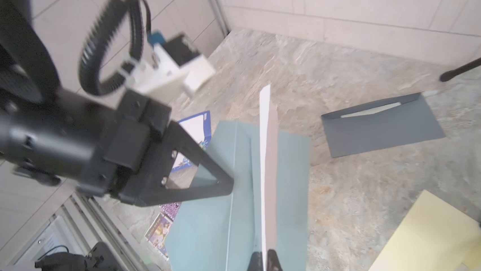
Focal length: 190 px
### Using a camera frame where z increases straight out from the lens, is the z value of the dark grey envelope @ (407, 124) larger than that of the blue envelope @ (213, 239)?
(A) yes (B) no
A

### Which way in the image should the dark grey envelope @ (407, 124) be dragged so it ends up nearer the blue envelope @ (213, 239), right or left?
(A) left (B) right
A

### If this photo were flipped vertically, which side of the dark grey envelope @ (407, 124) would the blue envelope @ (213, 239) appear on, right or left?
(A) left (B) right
A

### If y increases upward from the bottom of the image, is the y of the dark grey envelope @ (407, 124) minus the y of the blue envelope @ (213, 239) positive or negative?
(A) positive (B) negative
A

